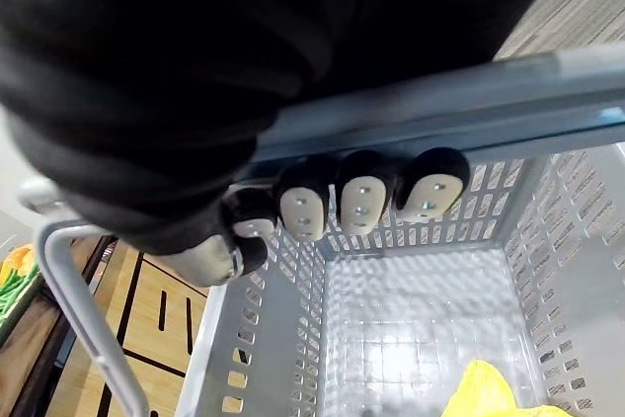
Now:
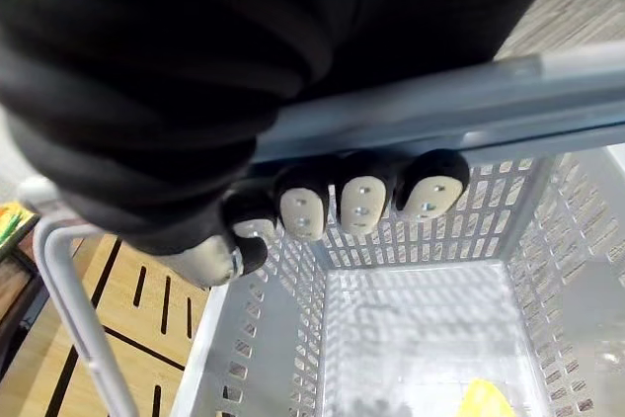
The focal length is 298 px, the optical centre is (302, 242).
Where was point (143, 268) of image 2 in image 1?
[163, 292]
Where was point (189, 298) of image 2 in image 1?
hidden
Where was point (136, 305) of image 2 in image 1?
[161, 330]
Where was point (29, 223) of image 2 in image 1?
hidden
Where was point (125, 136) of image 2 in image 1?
on the gripper
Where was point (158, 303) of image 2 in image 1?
[181, 325]
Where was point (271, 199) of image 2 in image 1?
on the gripper
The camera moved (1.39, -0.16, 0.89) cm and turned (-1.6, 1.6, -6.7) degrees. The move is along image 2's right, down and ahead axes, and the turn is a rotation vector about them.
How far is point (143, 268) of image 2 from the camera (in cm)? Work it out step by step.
In image 1: (163, 292)
Lens distortion: small
Without the rotation = (163, 292) rotated by (1.6, -1.6, 6.7) degrees = (149, 267)
Parallax in x = 149 − 143 = 6 px, too small to triangulate
Estimated depth ≈ 95.9 cm
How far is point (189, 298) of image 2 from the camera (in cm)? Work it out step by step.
In image 1: hidden, so can't triangulate
Estimated depth ≈ 105.5 cm
